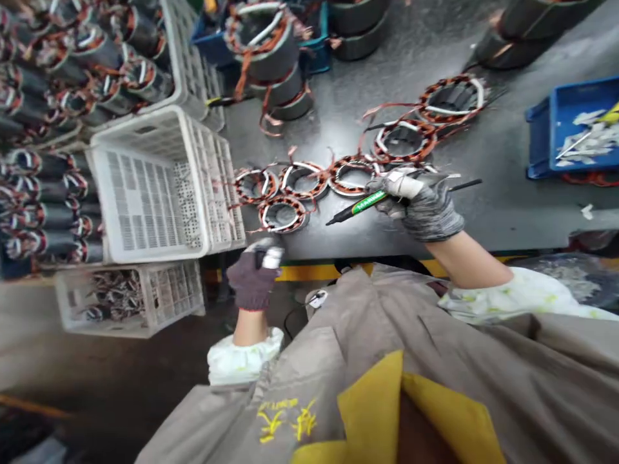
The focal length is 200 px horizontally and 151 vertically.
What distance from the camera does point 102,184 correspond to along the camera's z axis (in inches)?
26.71

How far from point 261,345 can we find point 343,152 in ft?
1.922

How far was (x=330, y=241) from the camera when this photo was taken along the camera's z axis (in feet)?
1.795

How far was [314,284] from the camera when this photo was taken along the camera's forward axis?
4.103ft

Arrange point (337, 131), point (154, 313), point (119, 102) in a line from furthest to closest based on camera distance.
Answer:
point (154, 313)
point (119, 102)
point (337, 131)

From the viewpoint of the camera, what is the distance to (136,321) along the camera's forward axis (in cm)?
97.2

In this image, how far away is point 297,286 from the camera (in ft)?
4.225

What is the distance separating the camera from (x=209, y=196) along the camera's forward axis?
0.629 meters

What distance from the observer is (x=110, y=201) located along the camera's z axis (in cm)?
68.8

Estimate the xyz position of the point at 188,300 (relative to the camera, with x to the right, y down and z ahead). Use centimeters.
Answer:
(-63.6, 47.8, 102.2)

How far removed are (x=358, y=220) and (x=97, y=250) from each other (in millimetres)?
931

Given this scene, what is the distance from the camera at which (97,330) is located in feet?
2.936

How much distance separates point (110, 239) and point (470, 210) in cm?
109.9

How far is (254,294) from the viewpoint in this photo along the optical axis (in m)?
0.312

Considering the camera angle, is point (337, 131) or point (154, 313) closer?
point (337, 131)

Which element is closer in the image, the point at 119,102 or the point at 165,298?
the point at 119,102

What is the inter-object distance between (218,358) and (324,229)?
400 millimetres

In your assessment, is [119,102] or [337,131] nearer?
[337,131]

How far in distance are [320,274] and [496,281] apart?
1.030 m

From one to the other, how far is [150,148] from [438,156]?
102.7 centimetres

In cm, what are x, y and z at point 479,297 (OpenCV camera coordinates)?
(21.0, 10.7, 27.2)

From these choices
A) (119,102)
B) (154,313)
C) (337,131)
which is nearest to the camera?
(337,131)

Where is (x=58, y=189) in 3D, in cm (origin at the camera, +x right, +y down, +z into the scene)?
(-88.5, -20.0, 65.2)
